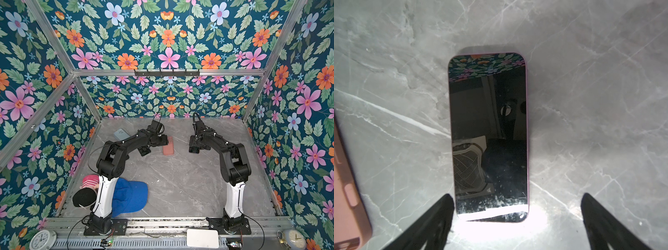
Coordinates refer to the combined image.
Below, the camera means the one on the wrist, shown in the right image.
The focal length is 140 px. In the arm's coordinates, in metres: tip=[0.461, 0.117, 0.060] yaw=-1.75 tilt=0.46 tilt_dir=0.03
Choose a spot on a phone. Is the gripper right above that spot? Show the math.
Phone: pixel (489, 134)
Where the gripper would land: (517, 178)
Offset right in the image ≈ -0.025 m
Offset up in the image ≈ 0.038 m
Image right, in the arm's axes = (cos(yaw), sin(yaw)) = (cos(-1.75), sin(-1.75)) = (-0.178, -0.984)
Image up, in the arm's axes = (-sin(yaw), cos(yaw)) = (0.984, -0.178)
Move = offset right × image right + offset up × image up = -0.025 × (-0.178, -0.984) + 0.038 × (0.984, -0.178) = (0.042, 0.018) m
Goal = tip + move = (0.461, 0.117) + (0.042, 0.018) = (0.503, 0.135) m
Length of the move = √(0.042² + 0.018²) = 0.046 m
Lined up (within 0.02 m)? 0.046 ≥ 0.02, so no
